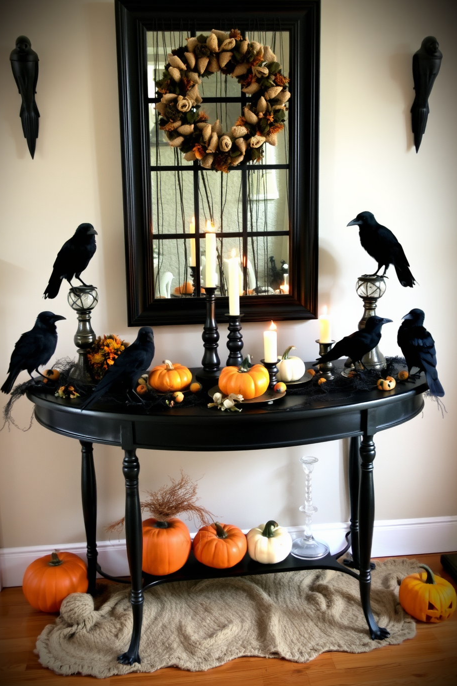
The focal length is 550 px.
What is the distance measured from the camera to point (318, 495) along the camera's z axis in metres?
2.34

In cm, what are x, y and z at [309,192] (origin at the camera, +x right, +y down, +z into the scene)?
(31, -57, 210)

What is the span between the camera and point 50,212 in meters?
2.04

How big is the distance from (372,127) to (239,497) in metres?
1.56

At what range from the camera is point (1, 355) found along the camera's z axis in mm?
2110

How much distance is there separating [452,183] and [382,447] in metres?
1.11

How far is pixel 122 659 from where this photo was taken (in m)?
1.78

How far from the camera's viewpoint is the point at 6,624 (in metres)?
2.01

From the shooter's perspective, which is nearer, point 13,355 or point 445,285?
point 13,355

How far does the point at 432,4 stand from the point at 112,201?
1390 millimetres

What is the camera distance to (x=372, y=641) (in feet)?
6.11

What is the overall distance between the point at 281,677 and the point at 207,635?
0.29m

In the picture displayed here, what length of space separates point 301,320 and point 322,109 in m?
0.80

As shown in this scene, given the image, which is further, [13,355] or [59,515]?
[59,515]

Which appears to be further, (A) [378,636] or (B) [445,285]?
(B) [445,285]

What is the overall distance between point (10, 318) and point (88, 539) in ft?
2.93

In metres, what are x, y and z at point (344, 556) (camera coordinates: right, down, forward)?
(0.49, 0.91, 2.36)

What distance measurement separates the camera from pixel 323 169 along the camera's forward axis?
83.6 inches

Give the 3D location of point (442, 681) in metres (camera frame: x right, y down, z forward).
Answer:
(0.66, 1.05, 1.72)

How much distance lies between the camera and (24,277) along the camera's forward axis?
2069mm

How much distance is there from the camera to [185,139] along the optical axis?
1960 mm
